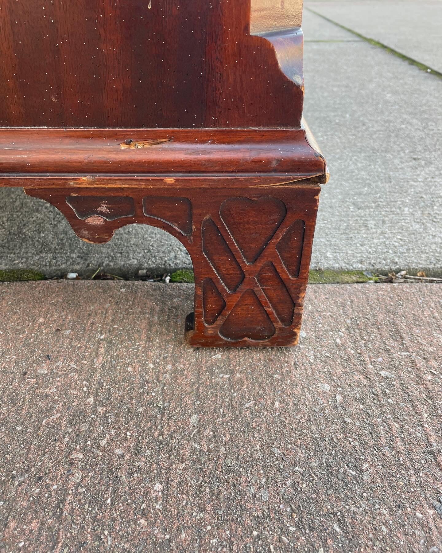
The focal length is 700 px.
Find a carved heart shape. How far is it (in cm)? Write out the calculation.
Pixel: (252, 223)
Edges: (241, 254), (262, 197)
Apparent size = √((262 − 241)² + (254 − 197)²) = 61 px
Physical size ≈ 4.6 cm
Distance from the camera = focal length × physical size / apparent size = 700 × 4.6 / 61 = 52.8 cm
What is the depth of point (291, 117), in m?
0.508
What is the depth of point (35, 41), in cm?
48.2
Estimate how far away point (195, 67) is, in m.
0.489
